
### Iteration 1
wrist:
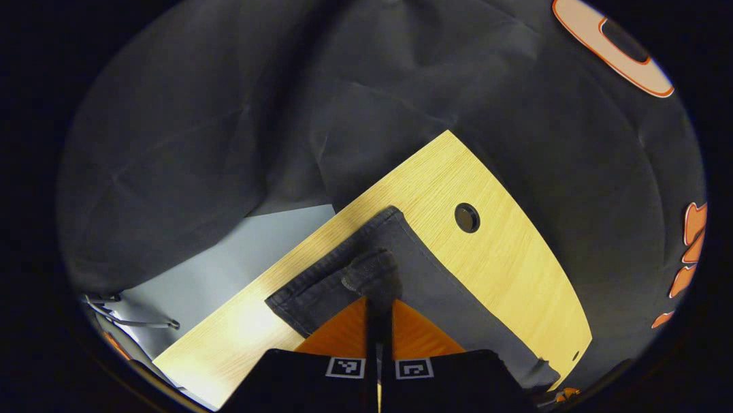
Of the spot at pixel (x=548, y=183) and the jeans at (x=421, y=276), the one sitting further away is the spot at pixel (x=548, y=183).
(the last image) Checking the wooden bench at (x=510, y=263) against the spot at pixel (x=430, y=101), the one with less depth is the wooden bench at (x=510, y=263).
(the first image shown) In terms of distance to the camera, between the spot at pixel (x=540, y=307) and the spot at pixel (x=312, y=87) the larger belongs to the spot at pixel (x=312, y=87).

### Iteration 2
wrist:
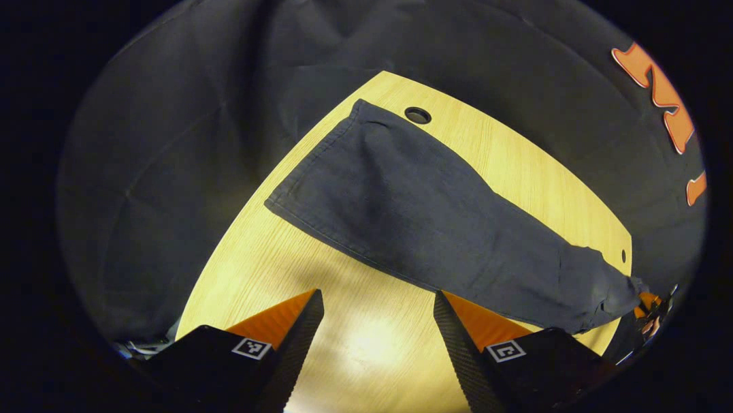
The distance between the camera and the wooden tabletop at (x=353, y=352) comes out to 165 millimeters.
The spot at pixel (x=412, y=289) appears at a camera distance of 201 millimeters.
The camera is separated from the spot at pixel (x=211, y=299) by 161 millimeters.
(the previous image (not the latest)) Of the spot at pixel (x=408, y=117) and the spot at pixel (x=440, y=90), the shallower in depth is the spot at pixel (x=440, y=90).
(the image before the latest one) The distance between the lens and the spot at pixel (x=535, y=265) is 325 millimeters.
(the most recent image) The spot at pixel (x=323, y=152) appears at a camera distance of 248 millimeters.
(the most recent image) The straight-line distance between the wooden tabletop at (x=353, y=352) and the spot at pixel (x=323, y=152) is 248 millimeters.
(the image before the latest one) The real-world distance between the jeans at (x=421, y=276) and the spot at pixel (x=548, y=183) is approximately 354 millimeters.
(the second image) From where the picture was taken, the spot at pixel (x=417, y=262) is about 217 millimeters away.
